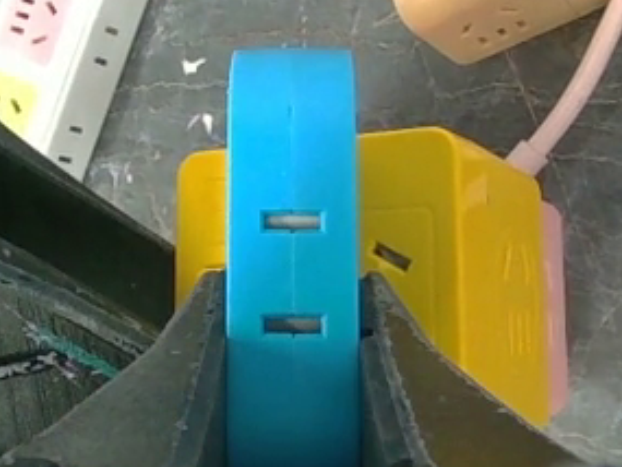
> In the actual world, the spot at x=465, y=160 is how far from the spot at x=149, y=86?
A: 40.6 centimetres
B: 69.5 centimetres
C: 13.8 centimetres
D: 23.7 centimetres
D
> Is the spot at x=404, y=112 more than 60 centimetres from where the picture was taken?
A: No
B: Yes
A
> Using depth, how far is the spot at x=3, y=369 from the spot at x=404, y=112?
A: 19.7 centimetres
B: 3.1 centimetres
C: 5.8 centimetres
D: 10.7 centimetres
A
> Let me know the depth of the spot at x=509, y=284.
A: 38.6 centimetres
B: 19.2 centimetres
B
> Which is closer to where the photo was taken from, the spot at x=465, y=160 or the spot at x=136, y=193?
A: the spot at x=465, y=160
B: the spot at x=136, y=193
A
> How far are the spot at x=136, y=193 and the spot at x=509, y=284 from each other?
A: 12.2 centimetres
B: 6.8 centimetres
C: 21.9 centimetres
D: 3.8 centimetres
C
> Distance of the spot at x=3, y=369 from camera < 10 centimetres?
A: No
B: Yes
A
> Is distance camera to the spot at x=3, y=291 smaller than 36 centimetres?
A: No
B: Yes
B
